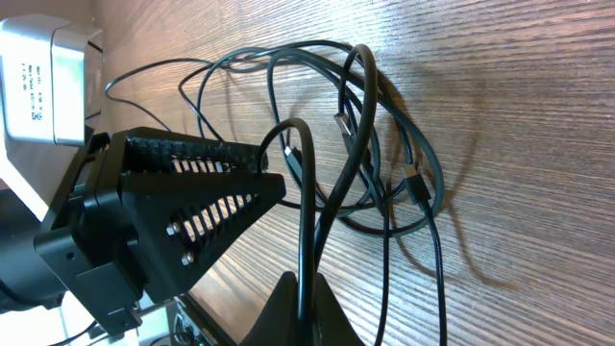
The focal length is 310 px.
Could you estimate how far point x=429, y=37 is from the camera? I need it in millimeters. 166 millimeters.
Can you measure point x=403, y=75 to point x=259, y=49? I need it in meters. 0.145 meters.
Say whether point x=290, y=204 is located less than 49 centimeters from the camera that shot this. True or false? True.
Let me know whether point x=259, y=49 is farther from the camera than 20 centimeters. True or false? True.
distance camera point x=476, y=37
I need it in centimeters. 14.9 centimeters.
